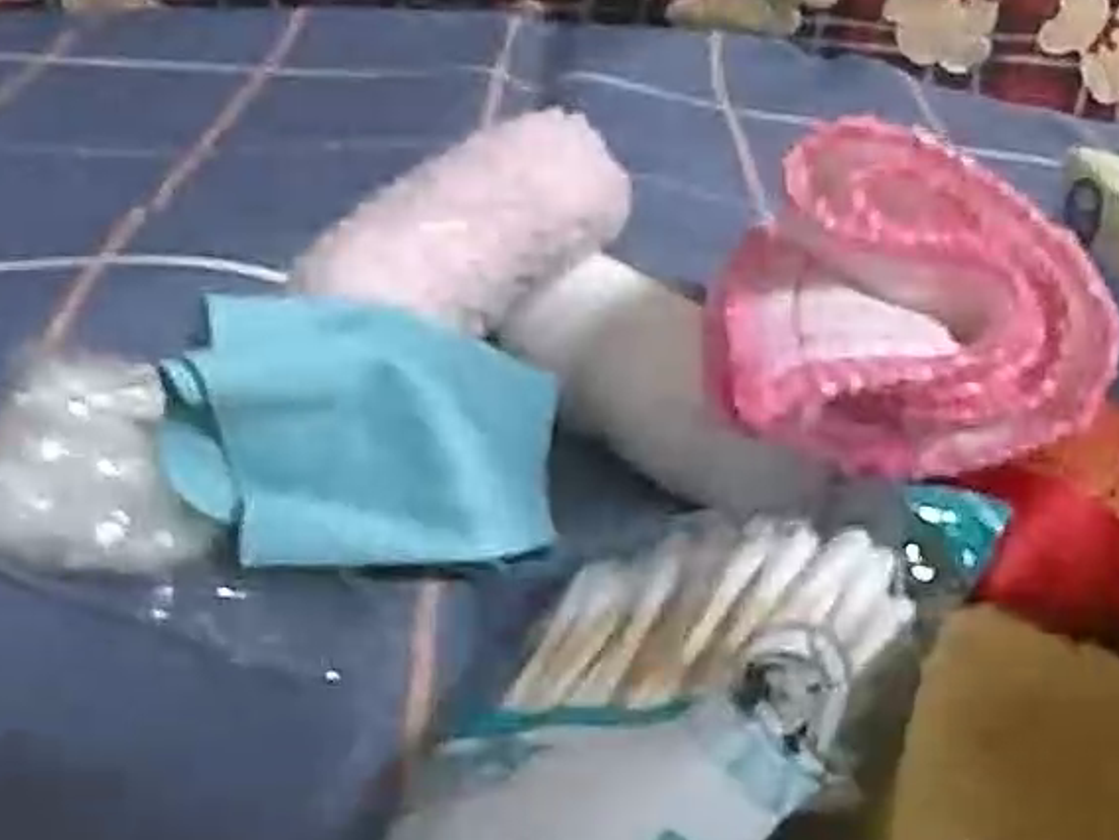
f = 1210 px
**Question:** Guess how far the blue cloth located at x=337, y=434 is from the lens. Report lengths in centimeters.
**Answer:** 19.1

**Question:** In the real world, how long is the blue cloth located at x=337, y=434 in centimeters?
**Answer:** 6.6

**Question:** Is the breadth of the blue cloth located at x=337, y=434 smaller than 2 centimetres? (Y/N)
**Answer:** N

